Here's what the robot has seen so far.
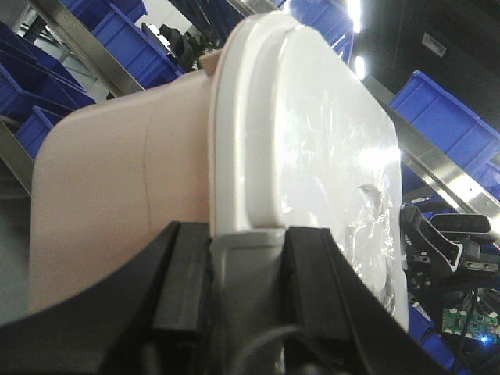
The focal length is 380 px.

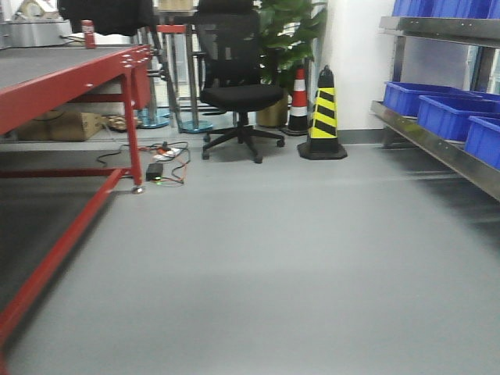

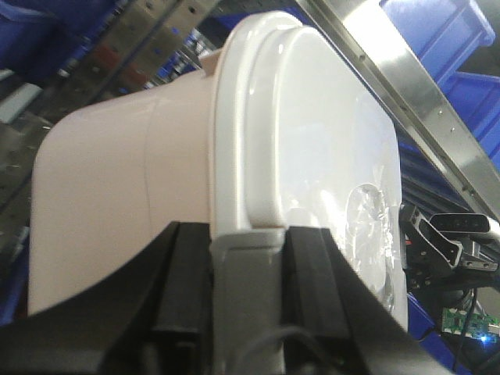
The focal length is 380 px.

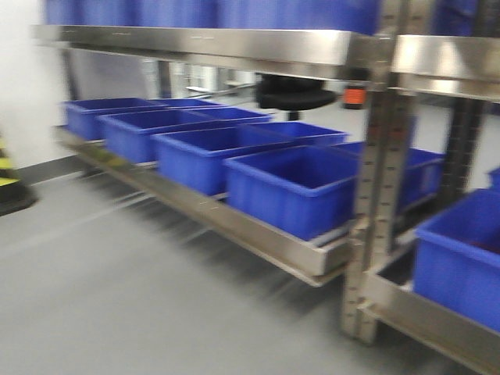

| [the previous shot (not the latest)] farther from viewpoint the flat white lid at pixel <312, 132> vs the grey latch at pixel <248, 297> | the flat white lid |
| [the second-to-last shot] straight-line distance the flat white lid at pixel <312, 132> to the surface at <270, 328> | 7.8 centimeters |
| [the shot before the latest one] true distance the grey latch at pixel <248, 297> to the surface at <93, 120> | 12.1 centimeters |
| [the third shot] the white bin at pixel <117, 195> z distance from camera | 15.5 centimeters |
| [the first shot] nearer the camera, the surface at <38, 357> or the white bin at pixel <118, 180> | the surface at <38, 357> |
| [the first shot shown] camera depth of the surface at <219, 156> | 12.1 centimeters |
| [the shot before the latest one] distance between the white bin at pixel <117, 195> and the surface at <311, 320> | 10.5 centimeters |
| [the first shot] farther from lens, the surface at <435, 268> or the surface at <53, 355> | the surface at <435, 268> |
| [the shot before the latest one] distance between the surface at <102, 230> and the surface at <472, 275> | 34.5 centimeters |
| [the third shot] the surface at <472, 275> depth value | 36.0 centimeters |
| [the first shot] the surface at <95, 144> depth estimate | 16.9 centimeters |
